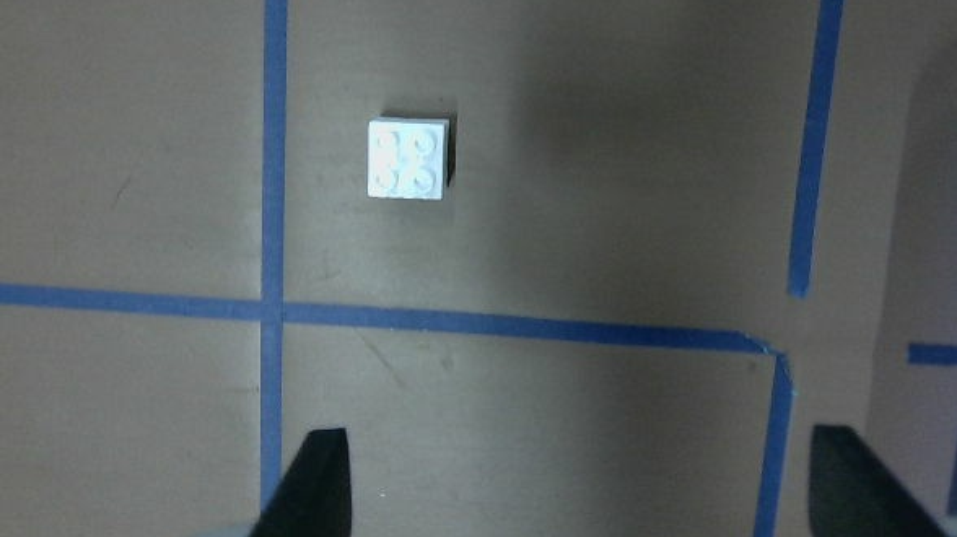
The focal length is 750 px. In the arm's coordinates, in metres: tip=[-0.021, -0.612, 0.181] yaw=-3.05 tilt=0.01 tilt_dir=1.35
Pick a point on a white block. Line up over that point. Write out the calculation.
White block: pixel (407, 145)
Going straight down, the gripper lands at: (556, 239)
Error right in the picture ≈ -0.063 m
Error up in the picture ≈ 0.047 m
Picture right, in the arm's axes = (cos(yaw), sin(yaw)) = (cos(-3.05), sin(-3.05)) = (-0.996, -0.091)
Picture up, in the arm's axes = (-sin(yaw), cos(yaw)) = (0.091, -0.996)
Move = error right × picture right + error up × picture up = -0.063 × (-0.996, -0.091) + 0.047 × (0.091, -0.996) = (0.067, -0.041) m
New position = tip + move = (-0.021, -0.612) + (0.067, -0.041) = (0.046, -0.653) m
Distance to move = √(0.067² + (-0.041)²) = 0.079 m
Already lined up (within 0.02 m)? 0.079 ≥ 0.02, so no
